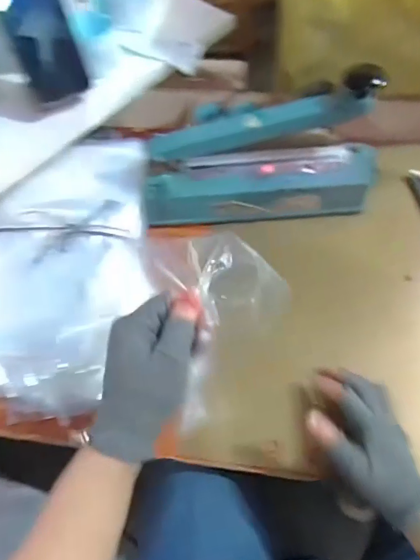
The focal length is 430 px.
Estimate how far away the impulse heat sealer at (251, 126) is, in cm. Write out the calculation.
Edge pixels: (149, 168), (373, 151)
Physical size ≈ 29.0 cm
Size in the image = √((373 − 149)² + (168 − 151)²) = 225 px
Depth = focal length × physical size / size in the image = 430 × 29.0 / 225 = 55.4 cm
